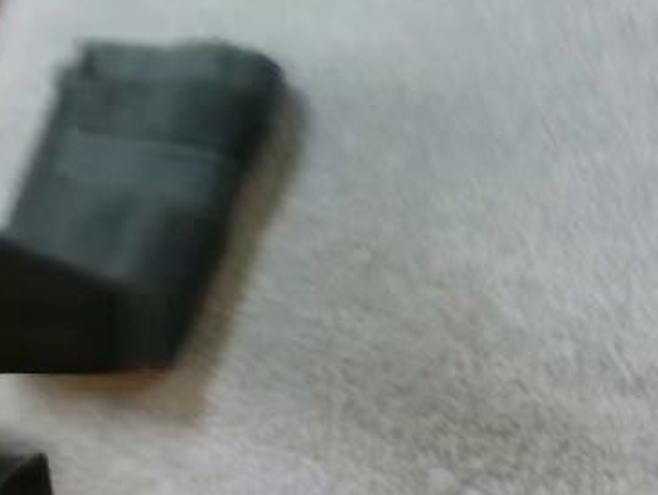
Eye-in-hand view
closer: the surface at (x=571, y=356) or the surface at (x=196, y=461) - the surface at (x=571, y=356)
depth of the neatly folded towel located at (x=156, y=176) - 49.9 cm
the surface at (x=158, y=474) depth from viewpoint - 47.6 cm
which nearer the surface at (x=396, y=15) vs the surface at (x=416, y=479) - the surface at (x=416, y=479)
